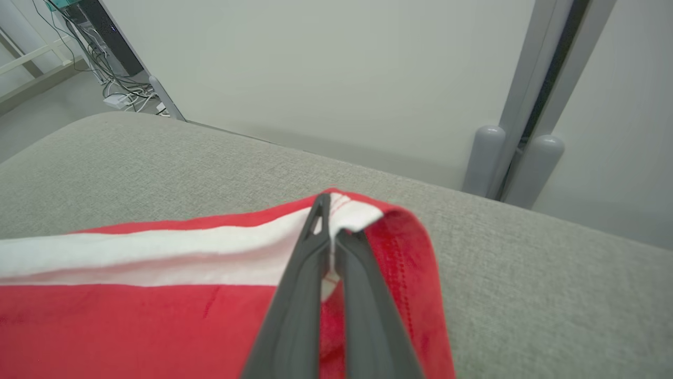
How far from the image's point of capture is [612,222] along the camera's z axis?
0.358 metres

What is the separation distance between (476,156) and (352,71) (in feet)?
0.768

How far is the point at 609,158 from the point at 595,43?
0.150 m

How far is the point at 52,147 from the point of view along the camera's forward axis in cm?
32.0

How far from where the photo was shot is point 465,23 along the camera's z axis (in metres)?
0.290

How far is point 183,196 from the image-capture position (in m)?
0.213

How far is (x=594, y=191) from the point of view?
1.125 ft

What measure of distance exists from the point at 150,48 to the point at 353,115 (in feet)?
1.812

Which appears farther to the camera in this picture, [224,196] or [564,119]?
[564,119]

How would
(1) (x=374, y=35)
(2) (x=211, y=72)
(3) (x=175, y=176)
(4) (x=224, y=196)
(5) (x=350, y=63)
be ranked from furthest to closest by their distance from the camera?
(2) (x=211, y=72) > (5) (x=350, y=63) > (1) (x=374, y=35) > (3) (x=175, y=176) > (4) (x=224, y=196)

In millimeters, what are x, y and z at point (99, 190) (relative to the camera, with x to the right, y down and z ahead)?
(-219, 4, 233)

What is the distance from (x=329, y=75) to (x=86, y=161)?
0.346m

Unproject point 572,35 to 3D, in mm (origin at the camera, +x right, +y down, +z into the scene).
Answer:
(245, -155, 253)

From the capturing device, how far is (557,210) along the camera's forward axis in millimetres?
392

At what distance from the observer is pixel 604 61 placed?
249mm

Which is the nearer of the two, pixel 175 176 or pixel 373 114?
pixel 175 176

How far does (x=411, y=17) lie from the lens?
12.27 inches

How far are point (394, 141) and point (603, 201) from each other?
1.017 feet

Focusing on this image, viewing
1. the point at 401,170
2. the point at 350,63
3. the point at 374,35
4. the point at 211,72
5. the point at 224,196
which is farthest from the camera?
the point at 211,72

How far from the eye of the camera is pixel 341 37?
375mm

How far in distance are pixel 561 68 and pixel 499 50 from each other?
0.069m

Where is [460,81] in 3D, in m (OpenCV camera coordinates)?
(0.164, -0.136, 0.335)

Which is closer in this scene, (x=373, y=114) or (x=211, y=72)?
(x=373, y=114)
